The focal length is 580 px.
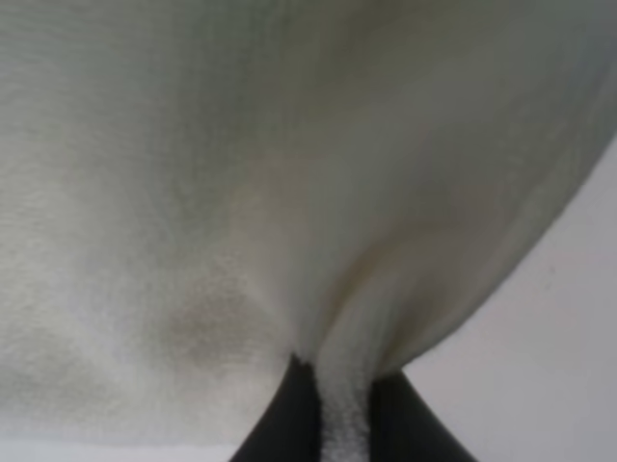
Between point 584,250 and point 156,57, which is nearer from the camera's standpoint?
point 156,57

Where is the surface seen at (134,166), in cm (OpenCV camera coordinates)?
(-3.4, -1.2, 11.5)

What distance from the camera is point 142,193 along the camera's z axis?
0.117 meters

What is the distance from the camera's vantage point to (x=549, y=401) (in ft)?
0.517

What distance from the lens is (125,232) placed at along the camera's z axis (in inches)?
4.75

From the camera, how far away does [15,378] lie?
0.131m

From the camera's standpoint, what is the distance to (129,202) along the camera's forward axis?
0.387 ft

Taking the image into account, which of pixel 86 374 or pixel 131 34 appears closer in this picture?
pixel 131 34

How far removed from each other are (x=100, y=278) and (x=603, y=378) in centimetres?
12.9

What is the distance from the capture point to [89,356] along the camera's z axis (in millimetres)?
131

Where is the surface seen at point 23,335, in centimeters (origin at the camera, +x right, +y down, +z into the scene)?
(-6.1, 2.3, 12.8)

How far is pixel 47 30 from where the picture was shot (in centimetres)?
10.2

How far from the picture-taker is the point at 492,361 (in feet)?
0.490

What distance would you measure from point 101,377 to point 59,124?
58 mm

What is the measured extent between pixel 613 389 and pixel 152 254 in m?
0.125

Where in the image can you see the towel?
(289, 193)

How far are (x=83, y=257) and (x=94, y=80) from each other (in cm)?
3.7
